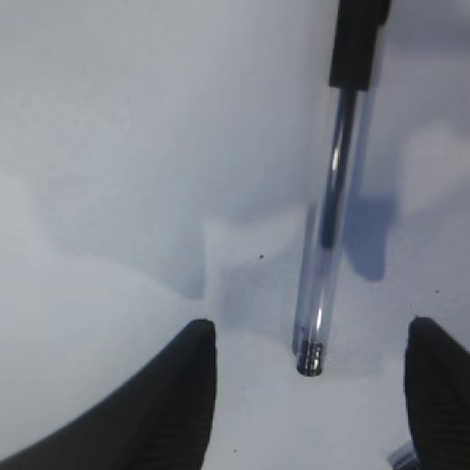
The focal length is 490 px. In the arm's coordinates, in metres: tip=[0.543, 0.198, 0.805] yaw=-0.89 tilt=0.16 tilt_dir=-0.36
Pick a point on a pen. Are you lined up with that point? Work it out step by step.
Pen: at (361, 17)
Spot straight below the gripper: (298, 304)
Gap right in the image ≈ 0.015 m
Gap up in the image ≈ 0.079 m
Image right, in the arm's axes = (cos(yaw), sin(yaw)) = (cos(-0.89), sin(-0.89)) = (0.629, -0.777)
Image up, in the arm's axes = (-sin(yaw), cos(yaw)) = (0.777, 0.629)
Move = gap right × image right + gap up × image up = 0.015 × (0.629, -0.777) + 0.079 × (0.777, 0.629) = (0.071, 0.038) m
Goal = tip + move = (0.543, 0.198) + (0.071, 0.038) = (0.614, 0.236) m
Distance to move = √(0.071² + 0.038²) = 0.081 m
Lined up (within 0.02 m)? 0.081 ≥ 0.02, so no
